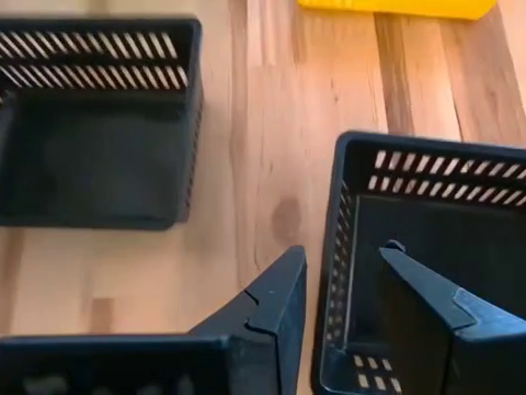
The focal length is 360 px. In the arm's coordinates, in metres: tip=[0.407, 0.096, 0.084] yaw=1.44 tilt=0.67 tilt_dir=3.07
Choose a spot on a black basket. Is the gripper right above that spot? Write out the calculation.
Black basket: pixel (478, 263)
Going straight down, the gripper lands at: (337, 283)
Error right in the image: about 0.079 m
Error up in the image: about 0.011 m
Image right, in the arm's axes = (cos(yaw), sin(yaw)) = (cos(1.44), sin(1.44)) = (0.130, 0.991)
Image up, in the arm's axes = (-sin(yaw), cos(yaw)) = (-0.991, 0.130)
Move = error right * image right + error up * image up = 0.079 * (0.130, 0.991) + 0.011 * (-0.991, 0.130) = (-0.001, 0.080) m
Target = tip + move = (0.407, 0.096) + (-0.001, 0.080) = (0.406, 0.176) m
Length of the move = sqrt((-0.001)^2 + 0.080^2) = 0.080 m
Lined up (within 0.02 m)? 0.080 >= 0.02, so no
